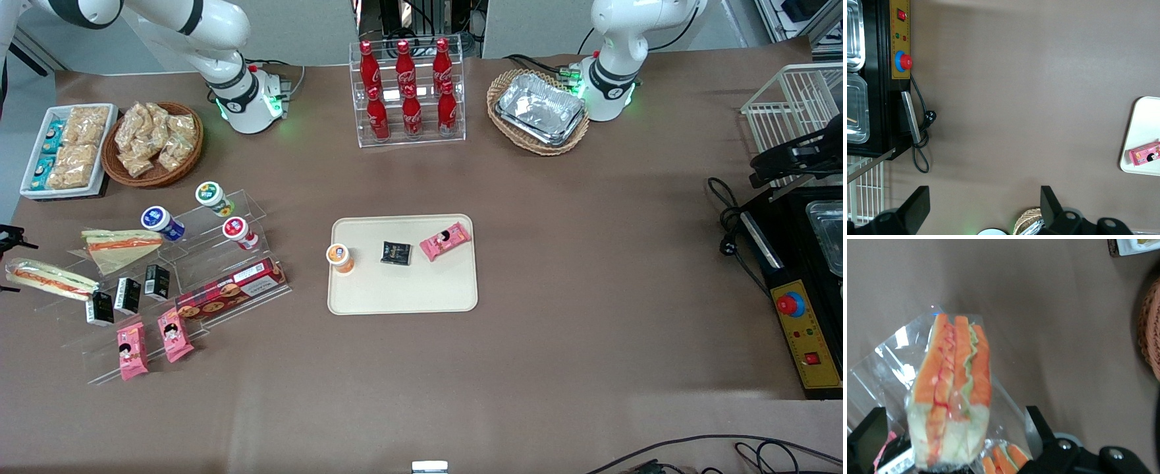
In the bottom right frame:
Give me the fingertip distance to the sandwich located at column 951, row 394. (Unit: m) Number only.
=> 0.023
